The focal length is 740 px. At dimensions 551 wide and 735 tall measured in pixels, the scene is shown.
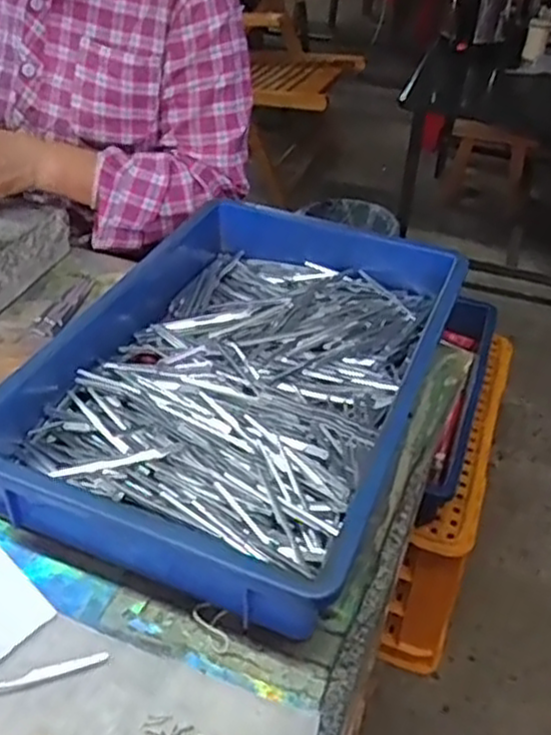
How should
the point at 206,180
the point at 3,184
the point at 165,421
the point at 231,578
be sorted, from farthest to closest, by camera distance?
the point at 206,180
the point at 3,184
the point at 165,421
the point at 231,578

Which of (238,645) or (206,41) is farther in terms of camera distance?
(206,41)

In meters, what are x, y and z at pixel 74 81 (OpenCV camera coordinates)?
(-0.224, -0.319, 0.803)

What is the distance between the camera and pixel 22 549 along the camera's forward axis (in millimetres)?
532

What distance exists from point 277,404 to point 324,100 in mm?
1335

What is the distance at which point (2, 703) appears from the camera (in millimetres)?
451

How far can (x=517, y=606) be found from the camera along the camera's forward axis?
1111 mm

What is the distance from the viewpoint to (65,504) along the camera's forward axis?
483mm

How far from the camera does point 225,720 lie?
0.452 metres

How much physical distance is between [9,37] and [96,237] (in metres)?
0.246

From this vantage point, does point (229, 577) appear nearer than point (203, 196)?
Yes

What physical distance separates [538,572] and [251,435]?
0.753 m

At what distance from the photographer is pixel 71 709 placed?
0.451m

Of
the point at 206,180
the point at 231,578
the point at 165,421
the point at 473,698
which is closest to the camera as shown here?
the point at 231,578

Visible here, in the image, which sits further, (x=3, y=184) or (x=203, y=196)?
(x=203, y=196)

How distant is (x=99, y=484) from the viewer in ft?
1.745

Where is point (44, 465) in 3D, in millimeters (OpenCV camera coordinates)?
(-171, 72, 552)

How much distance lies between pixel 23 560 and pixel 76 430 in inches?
4.13

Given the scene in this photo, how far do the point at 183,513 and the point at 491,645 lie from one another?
717 mm

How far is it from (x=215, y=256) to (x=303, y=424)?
0.950ft

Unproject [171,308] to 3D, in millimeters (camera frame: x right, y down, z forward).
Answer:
(-103, -58, 731)

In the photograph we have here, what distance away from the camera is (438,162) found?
211.0cm

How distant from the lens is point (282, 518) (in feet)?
1.715
